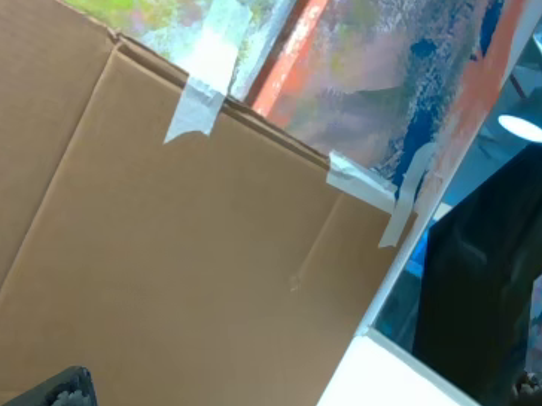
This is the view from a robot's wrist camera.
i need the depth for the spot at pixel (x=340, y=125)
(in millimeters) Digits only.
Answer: 666
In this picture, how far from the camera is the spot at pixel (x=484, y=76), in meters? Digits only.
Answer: 0.826
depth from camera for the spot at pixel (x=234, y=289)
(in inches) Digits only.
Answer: 25.6
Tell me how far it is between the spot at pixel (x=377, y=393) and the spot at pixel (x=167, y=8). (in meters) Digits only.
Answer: 0.703
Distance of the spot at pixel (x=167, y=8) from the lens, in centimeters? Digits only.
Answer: 47.4
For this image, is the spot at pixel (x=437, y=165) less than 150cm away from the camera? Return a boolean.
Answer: true
